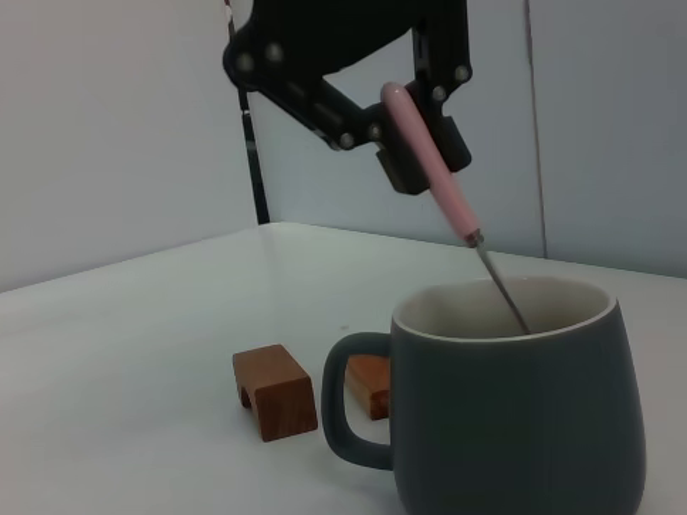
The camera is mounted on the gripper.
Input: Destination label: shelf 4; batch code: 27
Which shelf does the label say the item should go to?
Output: It should go to shelf 4.
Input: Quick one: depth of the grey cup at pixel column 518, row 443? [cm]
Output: around 28.6 cm
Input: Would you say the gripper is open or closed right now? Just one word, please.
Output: Closed
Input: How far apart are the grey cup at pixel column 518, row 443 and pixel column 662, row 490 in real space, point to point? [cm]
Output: around 9.6 cm
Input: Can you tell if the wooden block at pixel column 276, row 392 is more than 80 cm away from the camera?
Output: no
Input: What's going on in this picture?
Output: A black gripper holds a thin metal tool by its pink handle, with the tip inside a dark grey mug on a white table near two wooden blocks.
